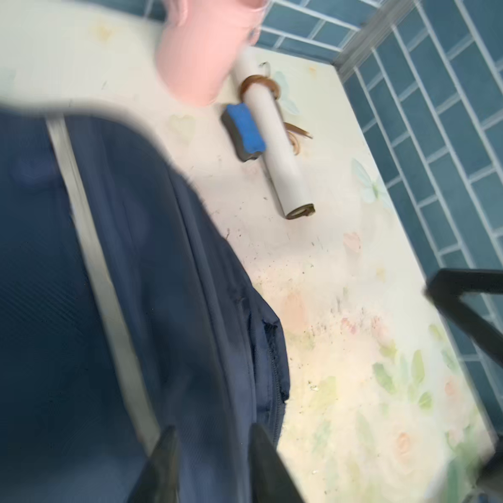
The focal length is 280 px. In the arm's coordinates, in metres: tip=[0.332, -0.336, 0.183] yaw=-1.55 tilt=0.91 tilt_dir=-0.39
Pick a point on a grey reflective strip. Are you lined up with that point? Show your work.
Grey reflective strip: at (81, 206)
Going straight down, the gripper lands at: (114, 403)
Gap right in the image ≈ -0.048 m
Gap up in the image ≈ 0.094 m
Image right, in the arm's axes = (cos(yaw), sin(yaw)) = (cos(-1.55), sin(-1.55)) = (0.021, -1.000)
Image up, in the arm's axes = (-sin(yaw), cos(yaw)) = (1.000, 0.021)
Move = gap right × image right + gap up × image up = -0.048 × (0.021, -1.000) + 0.094 × (1.000, 0.021) = (0.093, 0.050) m
Goal = tip + move = (0.332, -0.336) + (0.093, 0.050) = (0.425, -0.286) m
Length of the move = √(0.093² + 0.050²) = 0.106 m
Lined up (within 0.02 m)? 0.106 ≥ 0.02, so no
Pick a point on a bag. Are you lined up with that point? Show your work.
Bag: at (11, 320)
Going straight down, the gripper lands at: (114, 403)
Gap right in the image ≈ -0.069 m
Gap up in the image ≈ 0.041 m
Image right, in the arm's axes = (cos(yaw), sin(yaw)) = (cos(-1.55), sin(-1.55)) = (0.021, -1.000)
Image up, in the arm's axes = (-sin(yaw), cos(yaw)) = (1.000, 0.021)
Move = gap right × image right + gap up × image up = -0.069 × (0.021, -1.000) + 0.041 × (1.000, 0.021) = (0.040, 0.070) m
Goal = tip + move = (0.332, -0.336) + (0.040, 0.070) = (0.372, -0.266) m
Length of the move = √(0.040² + 0.070²) = 0.081 m
Lined up (within 0.02 m)? 0.081 ≥ 0.02, so no
